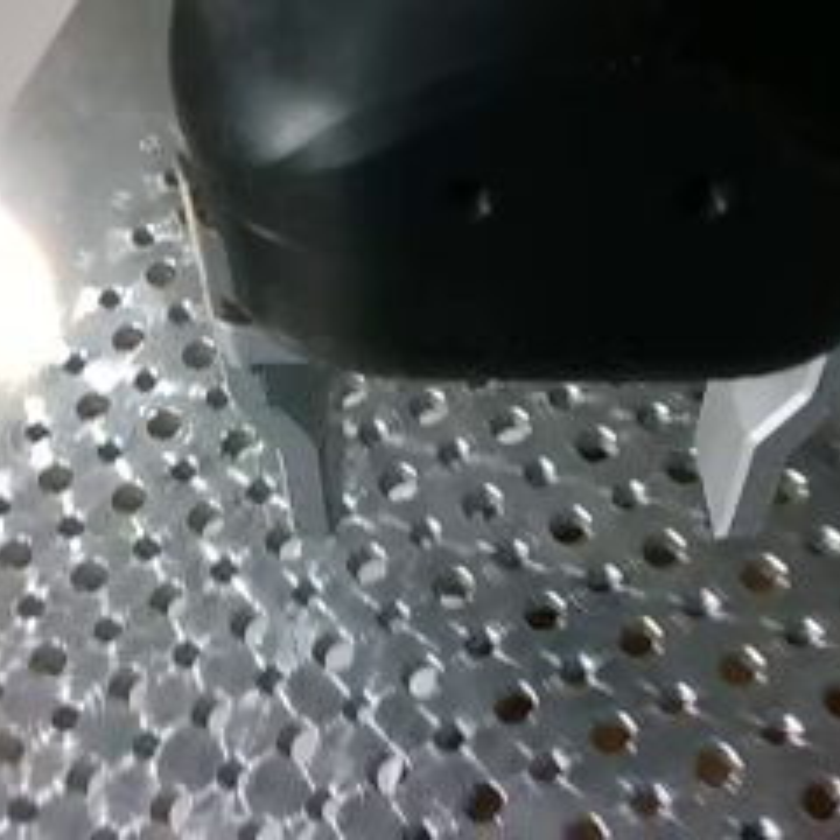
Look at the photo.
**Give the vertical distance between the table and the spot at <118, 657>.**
0 mm.

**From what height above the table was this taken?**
220 mm.

